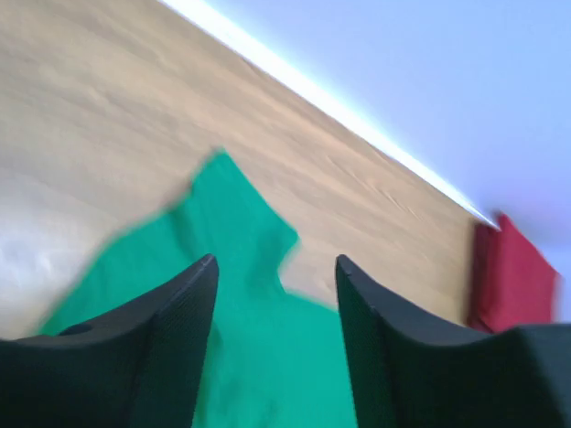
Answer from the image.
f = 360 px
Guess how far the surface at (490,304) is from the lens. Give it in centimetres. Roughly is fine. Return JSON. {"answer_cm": 57}
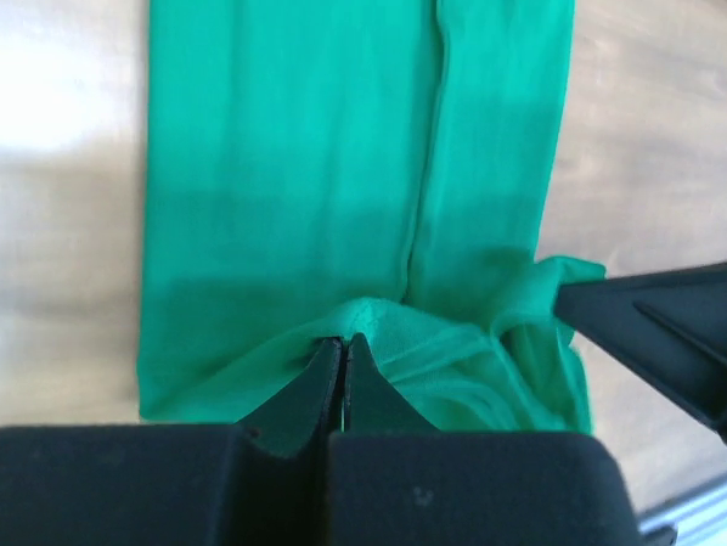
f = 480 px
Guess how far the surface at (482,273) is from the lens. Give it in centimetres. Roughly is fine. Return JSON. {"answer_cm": 28}
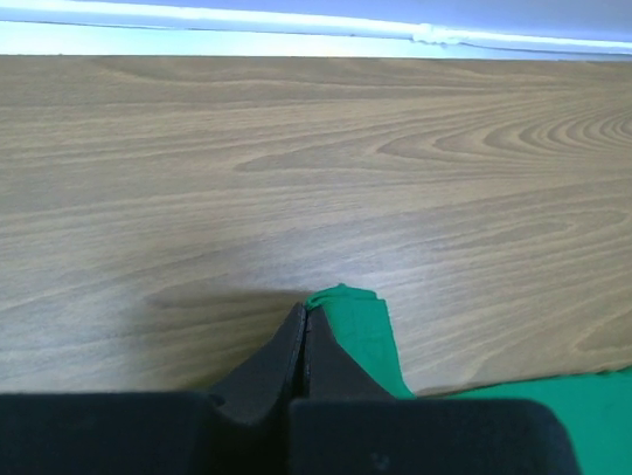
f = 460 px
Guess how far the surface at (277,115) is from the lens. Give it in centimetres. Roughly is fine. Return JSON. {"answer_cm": 29}
